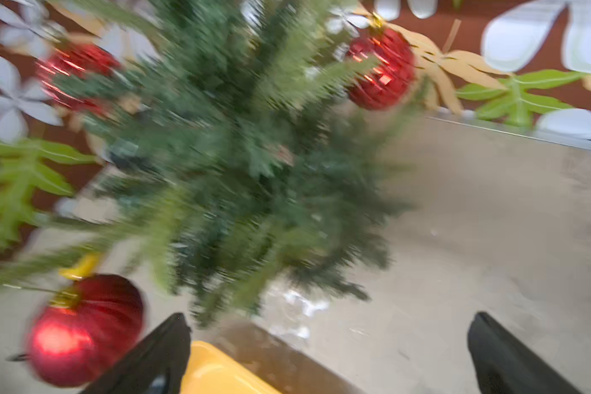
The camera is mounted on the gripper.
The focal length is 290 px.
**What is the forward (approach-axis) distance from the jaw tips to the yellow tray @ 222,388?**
The yellow tray @ 222,388 is 14.0 centimeters ahead.

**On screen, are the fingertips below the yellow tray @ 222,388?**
No.

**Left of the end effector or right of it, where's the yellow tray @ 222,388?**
Hmm, left.

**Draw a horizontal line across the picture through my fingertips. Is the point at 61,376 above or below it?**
In the picture, the point at 61,376 is below the fingertips.

